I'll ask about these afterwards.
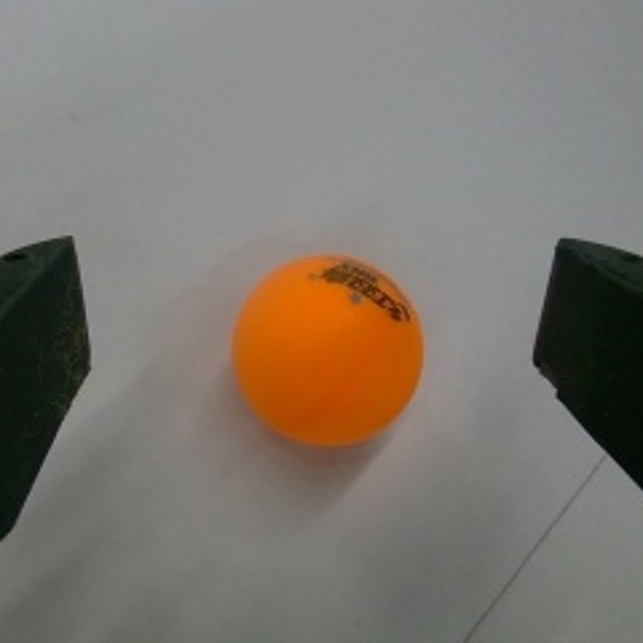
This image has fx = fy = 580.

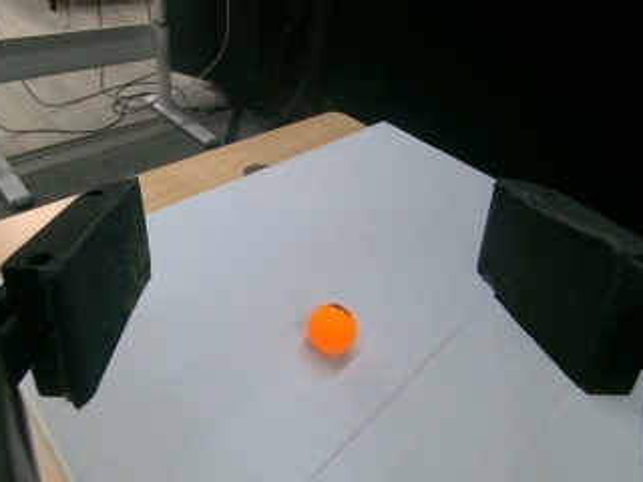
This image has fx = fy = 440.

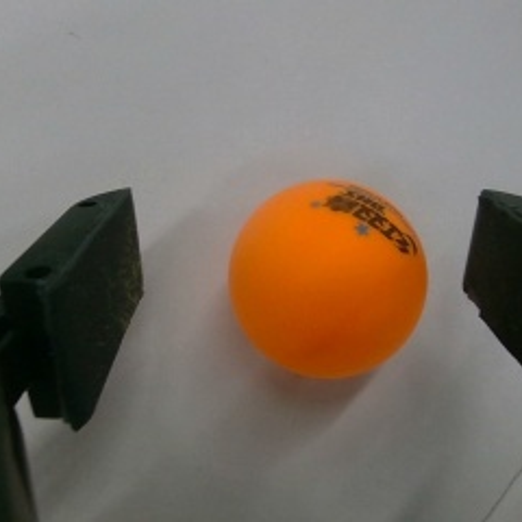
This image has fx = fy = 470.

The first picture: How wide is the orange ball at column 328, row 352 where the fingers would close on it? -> 3.8cm
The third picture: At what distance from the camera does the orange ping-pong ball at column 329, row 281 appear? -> 8.1cm
